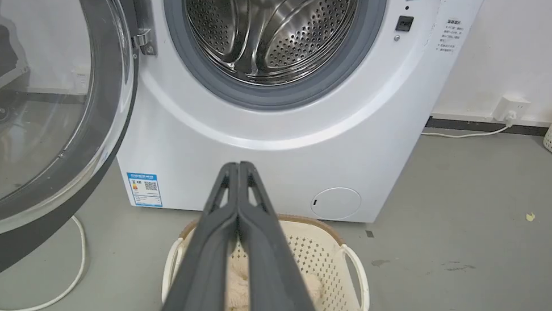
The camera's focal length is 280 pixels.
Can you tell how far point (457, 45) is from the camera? 0.451 meters.
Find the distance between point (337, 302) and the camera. 0.486 meters.
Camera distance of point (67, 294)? 0.499 meters.
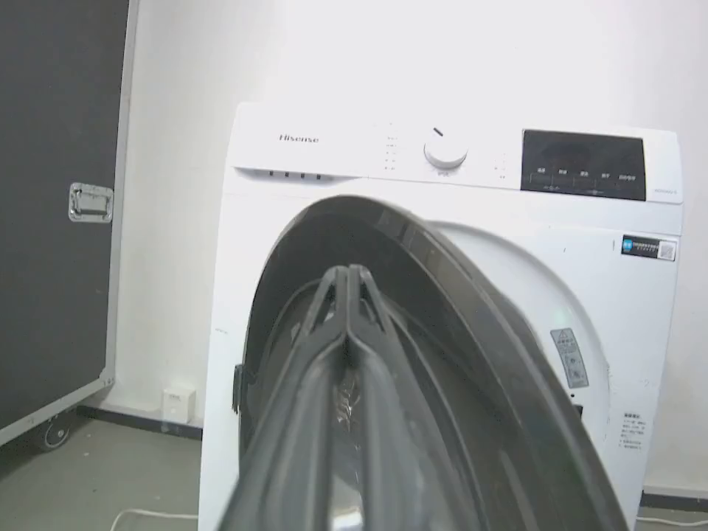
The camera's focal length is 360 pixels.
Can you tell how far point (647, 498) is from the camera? 0.933 meters.
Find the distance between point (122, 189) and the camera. 1.115 meters.
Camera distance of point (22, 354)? 0.851 meters.
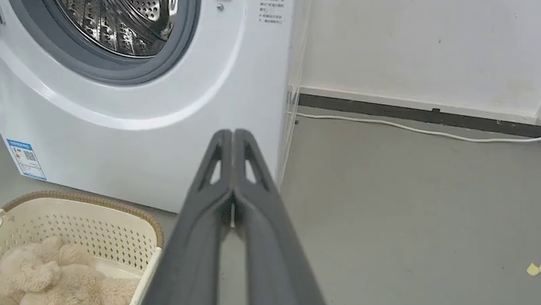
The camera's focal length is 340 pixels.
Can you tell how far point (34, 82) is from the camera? 0.552 meters.
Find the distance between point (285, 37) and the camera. 0.415 meters.
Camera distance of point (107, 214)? 0.556 meters.
